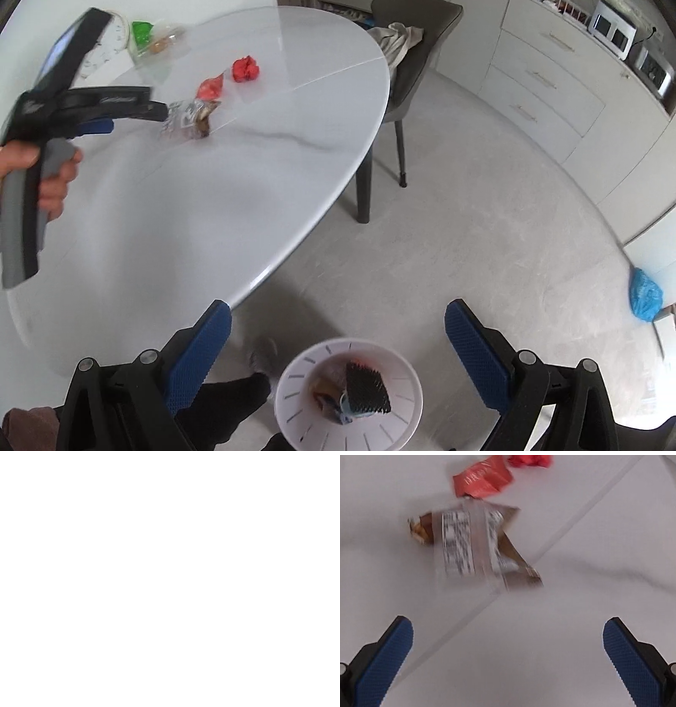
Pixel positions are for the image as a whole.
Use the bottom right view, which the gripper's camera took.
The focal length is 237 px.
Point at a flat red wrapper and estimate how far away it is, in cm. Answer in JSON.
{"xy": [482, 479], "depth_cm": 26.7}
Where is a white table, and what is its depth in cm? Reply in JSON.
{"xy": [512, 691], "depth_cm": 19.4}
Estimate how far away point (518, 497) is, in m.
0.284
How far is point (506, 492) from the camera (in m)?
0.286
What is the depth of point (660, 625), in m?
0.219
